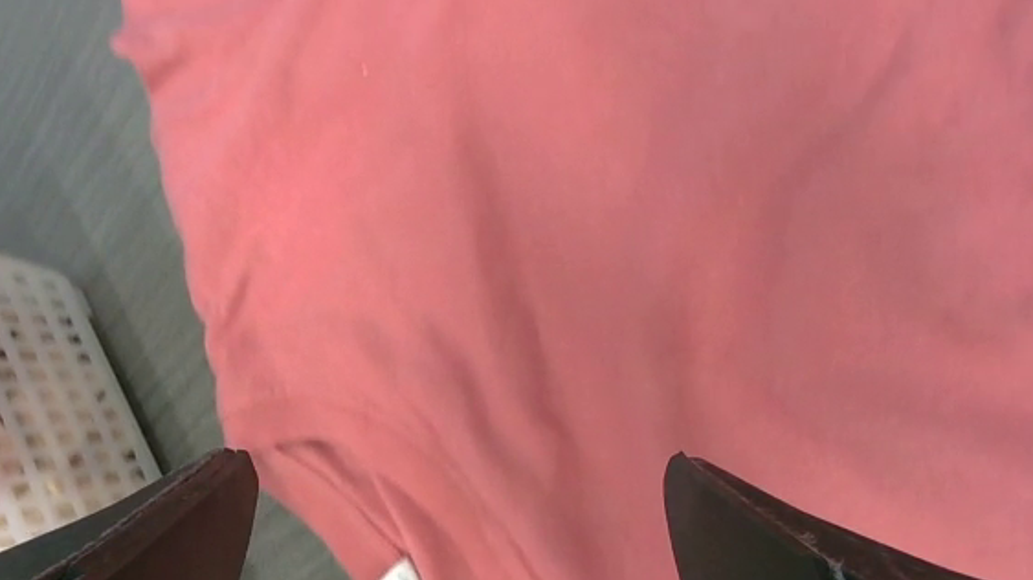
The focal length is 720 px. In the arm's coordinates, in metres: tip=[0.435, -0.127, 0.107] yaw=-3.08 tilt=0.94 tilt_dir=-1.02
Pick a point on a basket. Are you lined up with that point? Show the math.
Basket: at (19, 423)
Going straight down, the gripper lands at: (614, 423)
Gap right in the picture ≈ -0.224 m
Gap up in the picture ≈ -0.008 m
Picture right, in the arm's axes = (cos(yaw), sin(yaw)) = (cos(-3.08), sin(-3.08)) = (-0.998, -0.062)
Picture up, in the arm's axes = (-sin(yaw), cos(yaw)) = (0.062, -0.998)
Move = gap right × picture right + gap up × picture up = -0.224 × (-0.998, -0.062) + (-0.008) × (0.062, -0.998) = (0.223, 0.022) m
Goal = tip + move = (0.435, -0.127) + (0.223, 0.022) = (0.658, -0.105) m
Length of the move = √(0.223² + 0.022²) = 0.224 m
Lined up (within 0.02 m)? 0.224 ≥ 0.02, so no
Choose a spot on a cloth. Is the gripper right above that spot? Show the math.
Cloth: at (544, 217)
Going straight down, the gripper lands at: (614, 423)
Gap right in the picture ≈ -0.023 m
Gap up in the picture ≈ 0.065 m
Picture right, in the arm's axes = (cos(yaw), sin(yaw)) = (cos(-3.08), sin(-3.08)) = (-0.998, -0.062)
Picture up, in the arm's axes = (-sin(yaw), cos(yaw)) = (0.062, -0.998)
Move = gap right × picture right + gap up × picture up = -0.023 × (-0.998, -0.062) + 0.065 × (0.062, -0.998) = (0.027, -0.063) m
Goal = tip + move = (0.435, -0.127) + (0.027, -0.063) = (0.462, -0.190) m
Length of the move = √(0.027² + (-0.063)²) = 0.069 m
Lined up (within 0.02 m)? 0.069 ≥ 0.02, so no
